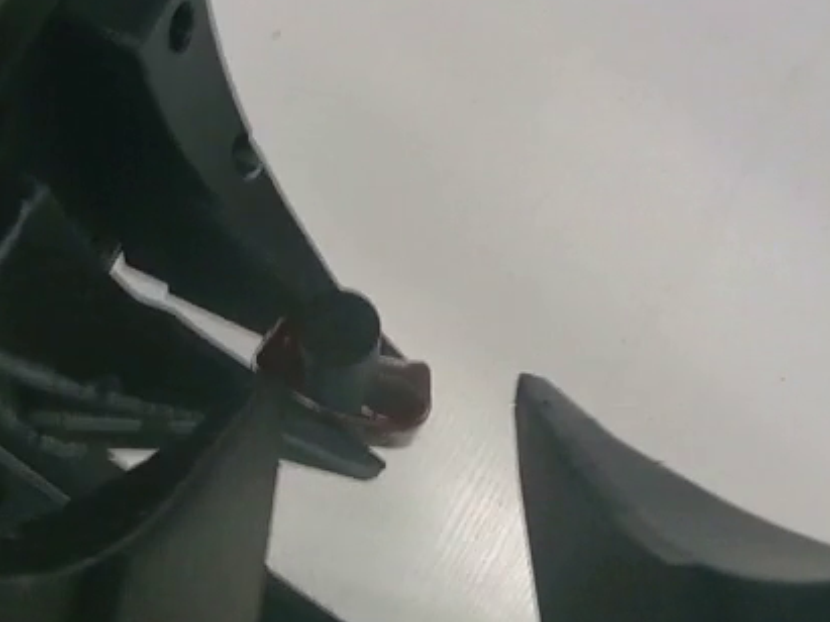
The distance from the fingertips to the bottle near (398, 392) is 2.4 cm.
